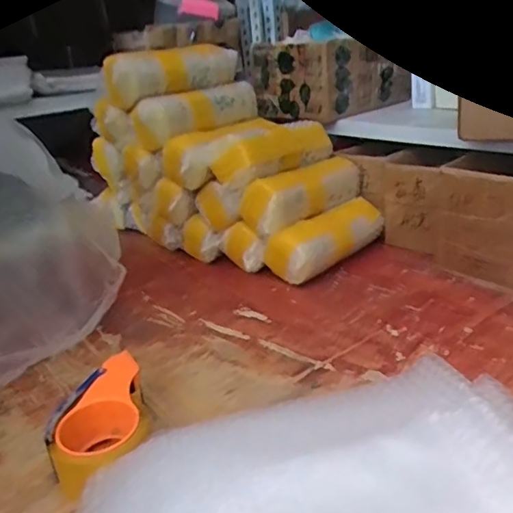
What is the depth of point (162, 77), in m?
1.011
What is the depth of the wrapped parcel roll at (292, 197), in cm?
97.1
